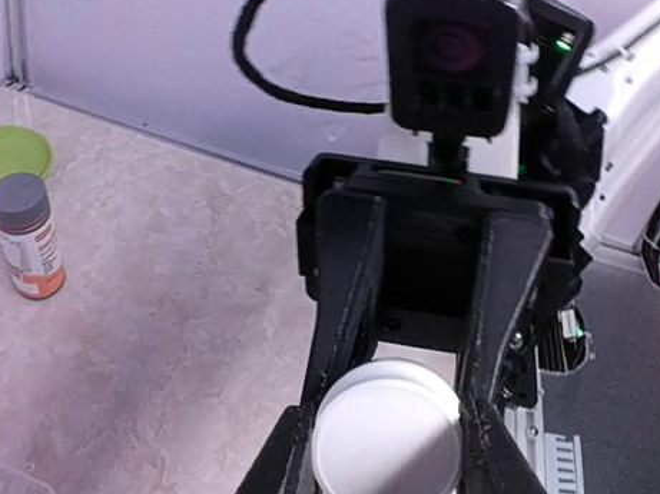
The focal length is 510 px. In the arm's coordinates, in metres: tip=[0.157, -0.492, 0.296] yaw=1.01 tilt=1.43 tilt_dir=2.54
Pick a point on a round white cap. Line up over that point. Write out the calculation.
Round white cap: pixel (388, 444)
Spot straight below the gripper: (385, 424)
Gap right in the picture ≈ -0.002 m
Gap up in the picture ≈ -0.010 m
Picture right, in the arm's axes = (cos(yaw), sin(yaw)) = (cos(1.01), sin(1.01)) = (0.532, 0.847)
Picture up, in the arm's axes = (-sin(yaw), cos(yaw)) = (-0.847, 0.532)
Move = gap right × picture right + gap up × picture up = -0.002 × (0.532, 0.847) + (-0.010) × (-0.847, 0.532) = (0.007, -0.007) m
Goal = tip + move = (0.157, -0.492) + (0.007, -0.007) = (0.164, -0.499) m
Length of the move = √(0.007² + (-0.007)²) = 0.010 m
Already lined up (within 0.02 m)? 0.010 < 0.02, so yes
